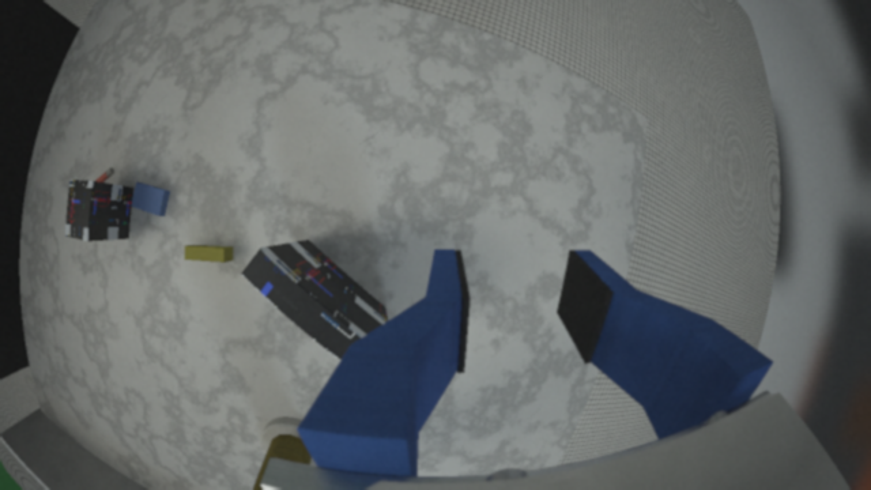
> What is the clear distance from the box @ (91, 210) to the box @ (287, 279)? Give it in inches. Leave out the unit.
10
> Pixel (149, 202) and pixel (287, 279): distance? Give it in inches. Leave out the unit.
12
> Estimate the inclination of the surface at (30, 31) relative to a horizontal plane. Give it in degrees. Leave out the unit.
90
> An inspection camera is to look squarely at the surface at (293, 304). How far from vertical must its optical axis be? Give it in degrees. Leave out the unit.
0
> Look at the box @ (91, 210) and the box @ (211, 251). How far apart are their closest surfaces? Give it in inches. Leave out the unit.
5
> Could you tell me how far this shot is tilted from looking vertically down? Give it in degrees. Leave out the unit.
12
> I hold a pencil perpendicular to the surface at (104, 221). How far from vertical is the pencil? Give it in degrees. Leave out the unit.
90
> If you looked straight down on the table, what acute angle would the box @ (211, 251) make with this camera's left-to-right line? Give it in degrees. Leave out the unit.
3
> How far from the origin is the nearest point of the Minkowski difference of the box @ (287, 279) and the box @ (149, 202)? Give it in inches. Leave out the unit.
8
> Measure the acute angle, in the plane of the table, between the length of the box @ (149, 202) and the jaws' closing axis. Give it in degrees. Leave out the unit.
15
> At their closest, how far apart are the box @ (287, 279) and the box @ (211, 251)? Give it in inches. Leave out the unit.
3
